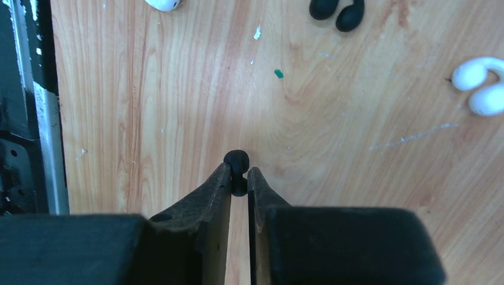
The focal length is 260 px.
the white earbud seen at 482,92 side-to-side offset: 11.5 cm right
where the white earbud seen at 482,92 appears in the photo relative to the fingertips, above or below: above
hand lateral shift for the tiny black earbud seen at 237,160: 0.1 cm left
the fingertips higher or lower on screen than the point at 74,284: higher
